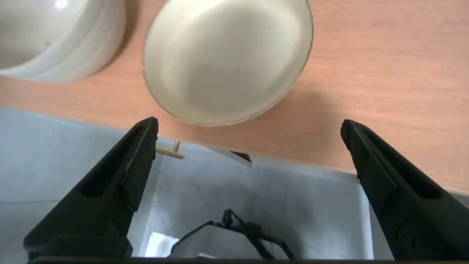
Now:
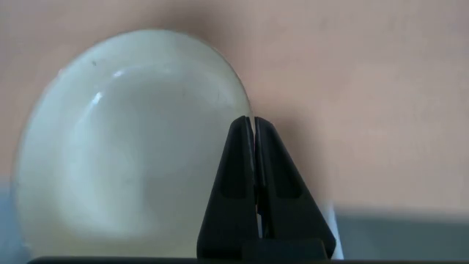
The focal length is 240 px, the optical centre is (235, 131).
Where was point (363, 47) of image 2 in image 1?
[414, 48]
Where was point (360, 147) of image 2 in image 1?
[397, 135]
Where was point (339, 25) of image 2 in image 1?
[394, 27]
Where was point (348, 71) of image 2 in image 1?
[396, 69]
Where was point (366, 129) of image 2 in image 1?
[404, 121]
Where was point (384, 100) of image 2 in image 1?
[427, 97]
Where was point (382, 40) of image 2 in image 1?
[434, 43]
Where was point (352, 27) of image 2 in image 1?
[406, 29]
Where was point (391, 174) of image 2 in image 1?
[423, 162]
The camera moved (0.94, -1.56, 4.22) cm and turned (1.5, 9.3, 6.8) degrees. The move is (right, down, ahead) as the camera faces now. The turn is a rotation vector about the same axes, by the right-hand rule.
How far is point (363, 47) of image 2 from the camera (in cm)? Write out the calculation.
Same point in image 1: (414, 48)
Lens distortion: small
Corrected for the turn = (414, 48) rotated by (-1.5, -9.3, -6.8) degrees = (349, 46)
Shift in x = 349 - 363 = -14 px
Pixels from centre = 349 - 235 = 114 px
Depth = (focal length * move right - pixels from centre * move ahead) / shift = (240 * 0.94 - 114 * 4.22) / (-14) = (225.6 - 481.08) / (-14) = -255.48 / (-14) = 18.2 cm
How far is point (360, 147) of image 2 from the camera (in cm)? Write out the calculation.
Same point in image 1: (397, 135)
Lens distortion: small
Corrected for the turn = (397, 135) rotated by (-1.5, -9.3, -6.8) degrees = (345, 125)
Shift in y = 125 - 147 = -22 px
Pixels from centre = 125 - 131 = -6 px
Depth = (focal length * move down - pixels from centre * move ahead) / shift = (240 * (-1.56) - (-6) * 4.22) / (-22) = (-374.4 - (-25.32)) / (-22) = -349.08 / (-22) = 15.9 cm
